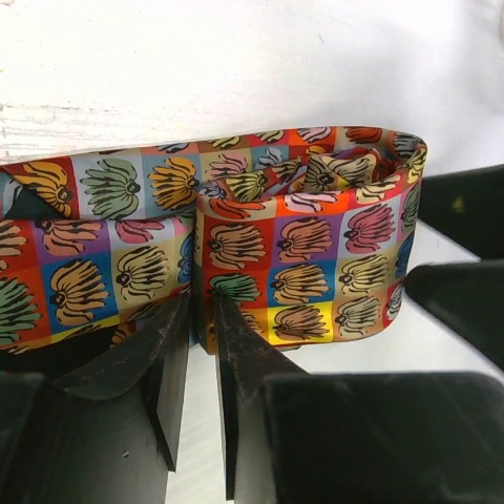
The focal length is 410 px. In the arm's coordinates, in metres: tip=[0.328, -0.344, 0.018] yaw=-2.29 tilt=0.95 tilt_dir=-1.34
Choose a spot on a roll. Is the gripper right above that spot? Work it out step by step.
Roll: at (298, 252)
Where the gripper would land: (200, 302)
Offset right in the image ≈ 0.019 m
Offset up in the image ≈ 0.019 m
Image right, in the arm's axes = (cos(yaw), sin(yaw)) = (cos(-2.29), sin(-2.29)) = (-0.659, -0.752)
Image up, in the arm's axes = (-sin(yaw), cos(yaw)) = (0.752, -0.659)
Move = offset right · image right + offset up · image up = 0.019 · (-0.659, -0.752) + 0.019 · (0.752, -0.659) = (0.002, -0.027) m
Goal = tip + move = (0.328, -0.344) + (0.002, -0.027) = (0.330, -0.371) m
Length of the move = √(0.002² + (-0.027)²) = 0.027 m
Lined up (within 0.02 m)? 0.027 ≥ 0.02, so no
